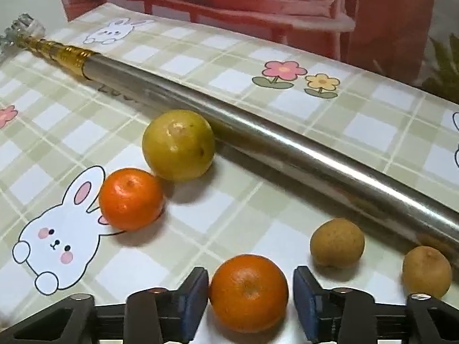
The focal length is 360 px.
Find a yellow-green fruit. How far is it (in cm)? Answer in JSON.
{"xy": [178, 141], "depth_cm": 21.3}
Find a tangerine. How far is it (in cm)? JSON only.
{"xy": [249, 286], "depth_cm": 15.9}
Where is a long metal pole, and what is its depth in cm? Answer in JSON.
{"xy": [397, 207], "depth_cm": 19.2}
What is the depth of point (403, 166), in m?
0.24
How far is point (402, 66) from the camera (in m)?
0.50
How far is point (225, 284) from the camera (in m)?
0.16
